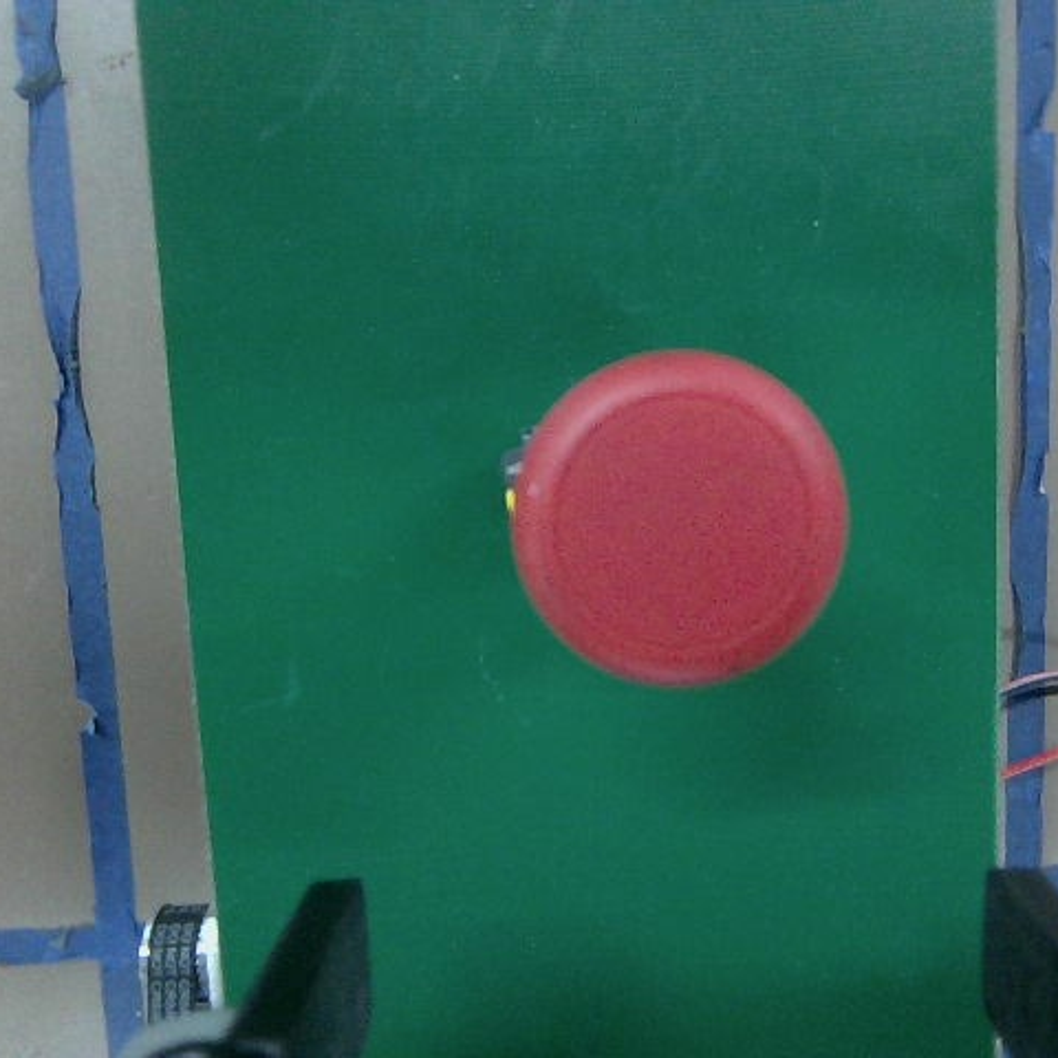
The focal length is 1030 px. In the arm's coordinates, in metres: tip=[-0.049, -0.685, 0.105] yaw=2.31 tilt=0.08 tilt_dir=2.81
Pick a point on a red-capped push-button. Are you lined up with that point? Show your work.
Red-capped push-button: at (677, 516)
Going straight down, the gripper lands at: (642, 820)
Offset right in the picture ≈ -0.001 m
Offset up in the picture ≈ 0.060 m
Picture right, in the arm's axes = (cos(yaw), sin(yaw)) = (cos(2.31), sin(2.31)) = (-0.674, 0.739)
Picture up, in the arm's axes = (-sin(yaw), cos(yaw)) = (-0.739, -0.674)
Move = offset right × picture right + offset up × picture up = -0.001 × (-0.674, 0.739) + 0.060 × (-0.739, -0.674) = (-0.044, -0.041) m
Goal = tip + move = (-0.049, -0.685) + (-0.044, -0.041) = (-0.093, -0.726) m
Distance to move = √((-0.044)² + (-0.041)²) = 0.060 m
Lined up (within 0.02 m)? 0.060 ≥ 0.02, so no
